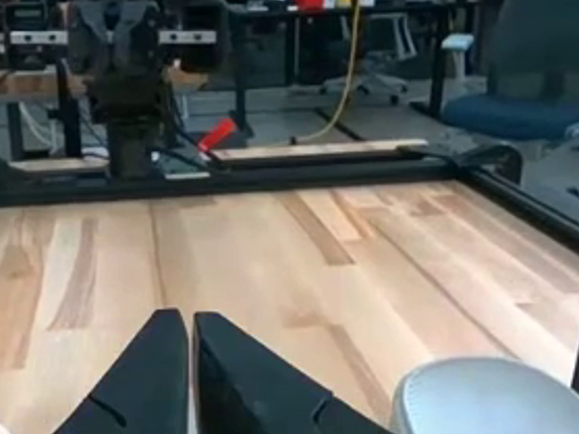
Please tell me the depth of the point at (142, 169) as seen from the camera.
Looks like 29.2 inches.

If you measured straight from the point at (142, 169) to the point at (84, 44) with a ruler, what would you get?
Roughly 8.9 inches.

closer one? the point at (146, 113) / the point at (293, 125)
The point at (146, 113).

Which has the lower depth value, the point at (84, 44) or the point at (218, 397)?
The nearer one is the point at (218, 397).

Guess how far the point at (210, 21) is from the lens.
Somewhere near 22.2 inches.

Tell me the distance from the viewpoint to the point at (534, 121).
I'd estimate 115.2 inches.

